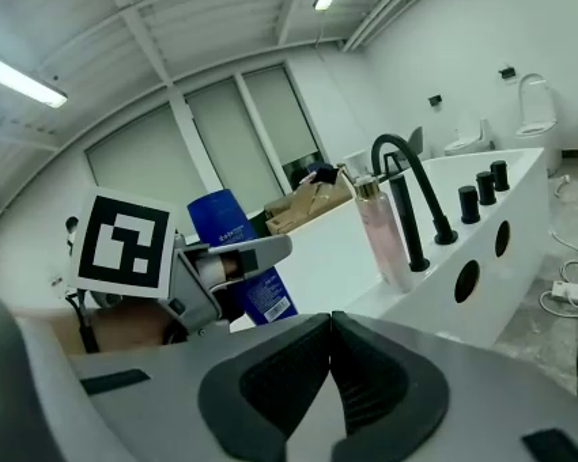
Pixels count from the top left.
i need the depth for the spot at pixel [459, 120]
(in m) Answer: 1.75 m
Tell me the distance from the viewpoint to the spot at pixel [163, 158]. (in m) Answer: 2.73 m
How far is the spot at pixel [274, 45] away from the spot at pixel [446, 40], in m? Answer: 2.37 m
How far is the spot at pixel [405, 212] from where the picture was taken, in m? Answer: 0.30 m
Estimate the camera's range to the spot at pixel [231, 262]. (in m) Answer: 0.17 m
